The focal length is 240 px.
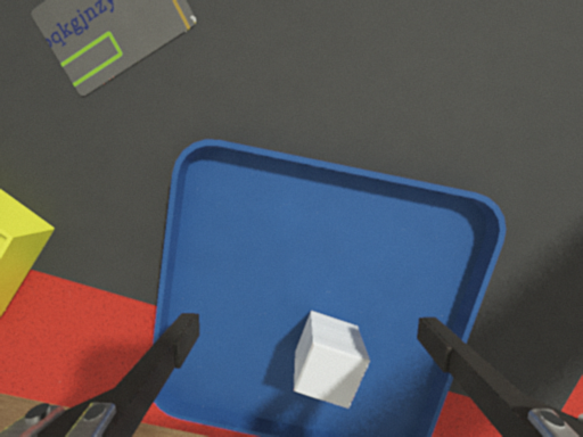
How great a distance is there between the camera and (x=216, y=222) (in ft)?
0.515

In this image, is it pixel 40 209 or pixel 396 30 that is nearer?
pixel 396 30

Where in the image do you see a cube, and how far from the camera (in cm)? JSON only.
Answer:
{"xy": [329, 360], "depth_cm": 13.3}

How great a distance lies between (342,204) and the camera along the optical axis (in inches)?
5.96

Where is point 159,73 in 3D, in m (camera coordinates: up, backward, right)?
(0.088, -0.146, -0.080)

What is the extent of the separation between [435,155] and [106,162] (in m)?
0.209

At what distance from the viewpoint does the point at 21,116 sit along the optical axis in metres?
0.154

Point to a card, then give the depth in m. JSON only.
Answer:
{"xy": [108, 34], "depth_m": 0.143}

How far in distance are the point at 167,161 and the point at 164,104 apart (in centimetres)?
3.4

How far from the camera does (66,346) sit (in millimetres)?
184

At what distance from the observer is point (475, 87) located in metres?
0.140

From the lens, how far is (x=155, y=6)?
13.9 centimetres

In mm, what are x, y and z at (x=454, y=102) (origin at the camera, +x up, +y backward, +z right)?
(68, -142, 96)

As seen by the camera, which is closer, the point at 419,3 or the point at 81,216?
the point at 419,3

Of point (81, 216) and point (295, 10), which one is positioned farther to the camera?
point (81, 216)

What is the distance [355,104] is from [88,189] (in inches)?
7.14

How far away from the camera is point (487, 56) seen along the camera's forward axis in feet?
0.449

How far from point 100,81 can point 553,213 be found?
0.292 m

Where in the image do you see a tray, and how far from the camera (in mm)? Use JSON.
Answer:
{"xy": [323, 261], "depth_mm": 158}

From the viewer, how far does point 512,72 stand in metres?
0.138
